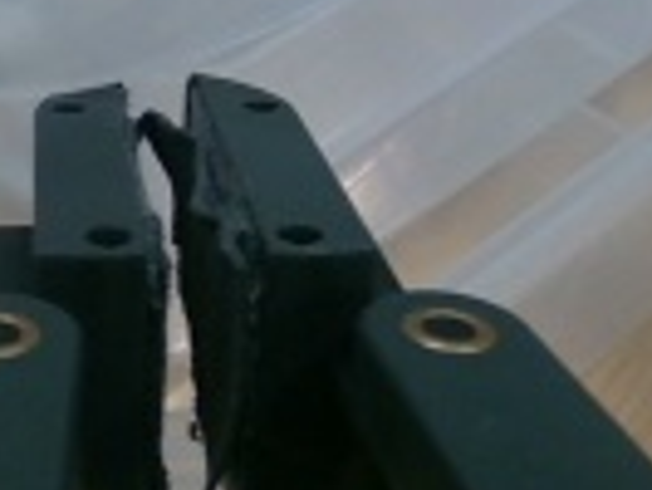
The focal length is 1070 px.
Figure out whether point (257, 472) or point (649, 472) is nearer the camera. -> point (649, 472)
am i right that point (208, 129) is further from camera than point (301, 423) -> yep
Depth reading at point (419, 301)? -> ~8.7 cm
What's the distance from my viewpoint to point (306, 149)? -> ~10.4 cm
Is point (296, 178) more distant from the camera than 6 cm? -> yep
